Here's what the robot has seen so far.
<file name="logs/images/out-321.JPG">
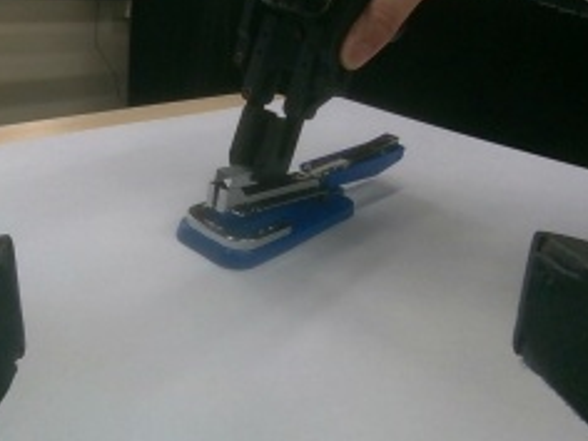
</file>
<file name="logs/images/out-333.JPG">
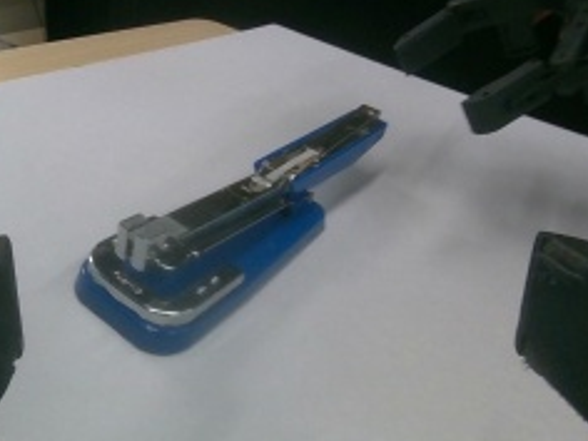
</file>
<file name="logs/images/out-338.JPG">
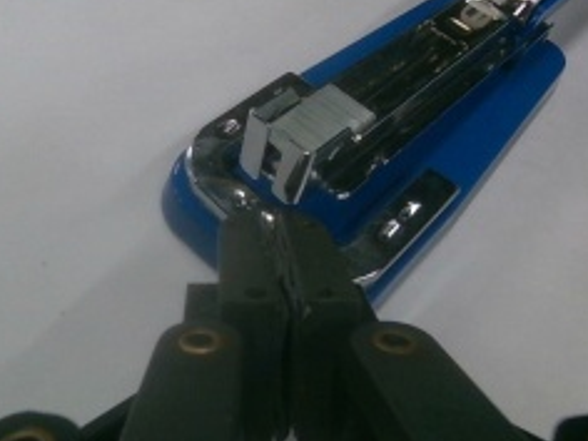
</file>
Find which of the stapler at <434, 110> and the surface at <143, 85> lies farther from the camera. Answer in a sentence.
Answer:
The surface at <143, 85>, it's more distant.
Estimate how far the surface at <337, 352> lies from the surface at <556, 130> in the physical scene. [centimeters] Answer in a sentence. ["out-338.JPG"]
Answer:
It's about 13.5 cm.
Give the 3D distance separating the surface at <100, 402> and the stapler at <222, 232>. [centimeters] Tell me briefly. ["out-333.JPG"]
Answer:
Somewhere around 8.5 cm.
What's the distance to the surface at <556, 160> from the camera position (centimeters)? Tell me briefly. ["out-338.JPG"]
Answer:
17.0 cm or so.
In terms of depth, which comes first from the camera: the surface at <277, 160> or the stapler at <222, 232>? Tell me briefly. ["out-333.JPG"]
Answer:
Should be the stapler at <222, 232>.
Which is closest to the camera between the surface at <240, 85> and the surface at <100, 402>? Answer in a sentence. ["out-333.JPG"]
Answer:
The surface at <100, 402> is closest.
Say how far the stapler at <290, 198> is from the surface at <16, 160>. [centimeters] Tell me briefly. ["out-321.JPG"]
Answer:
Straight line: 21.0 cm.
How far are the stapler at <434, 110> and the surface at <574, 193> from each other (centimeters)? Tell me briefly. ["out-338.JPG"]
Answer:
Estimated: 5.7 cm.
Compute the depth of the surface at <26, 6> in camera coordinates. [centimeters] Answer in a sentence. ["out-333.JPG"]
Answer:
It's about 142.5 cm away.
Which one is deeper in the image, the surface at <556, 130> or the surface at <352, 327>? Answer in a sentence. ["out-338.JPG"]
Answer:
I'd go with the surface at <556, 130>.
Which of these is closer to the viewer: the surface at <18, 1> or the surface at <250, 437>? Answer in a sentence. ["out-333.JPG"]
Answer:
The surface at <250, 437> is the nearer one.
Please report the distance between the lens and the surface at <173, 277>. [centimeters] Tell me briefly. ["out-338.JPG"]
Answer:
Depth: 12.0 cm.
